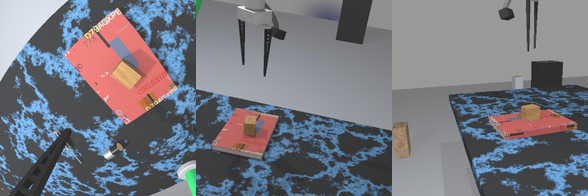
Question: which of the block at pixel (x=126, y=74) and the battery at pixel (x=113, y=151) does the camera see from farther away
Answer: The battery.

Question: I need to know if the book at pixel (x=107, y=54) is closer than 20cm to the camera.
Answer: No.

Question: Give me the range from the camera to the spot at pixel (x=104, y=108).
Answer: 32.4cm.

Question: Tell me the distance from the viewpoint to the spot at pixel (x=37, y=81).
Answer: 32.8cm.

